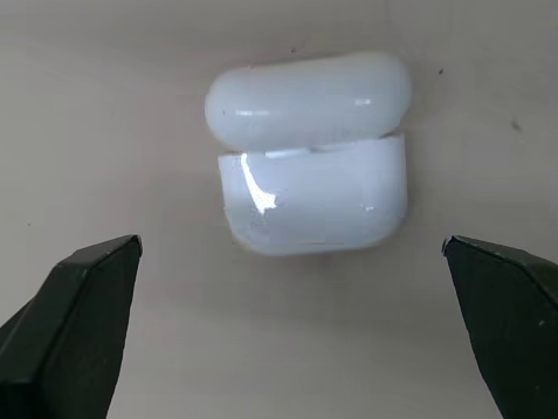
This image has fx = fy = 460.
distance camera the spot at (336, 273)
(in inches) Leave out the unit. 4.9
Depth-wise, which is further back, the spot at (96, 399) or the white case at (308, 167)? white case at (308, 167)
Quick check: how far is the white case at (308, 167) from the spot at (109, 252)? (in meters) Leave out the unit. 0.051
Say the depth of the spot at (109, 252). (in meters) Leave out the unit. 0.081
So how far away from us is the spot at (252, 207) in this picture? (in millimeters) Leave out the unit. 114
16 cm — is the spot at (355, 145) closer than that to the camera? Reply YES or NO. YES
